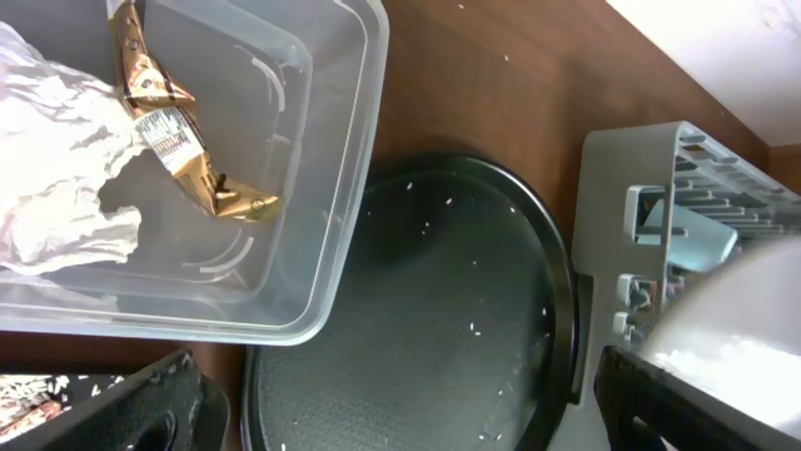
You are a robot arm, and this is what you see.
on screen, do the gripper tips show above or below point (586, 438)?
above
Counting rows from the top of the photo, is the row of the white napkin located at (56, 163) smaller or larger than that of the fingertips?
smaller
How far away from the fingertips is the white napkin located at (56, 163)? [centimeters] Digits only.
20.8
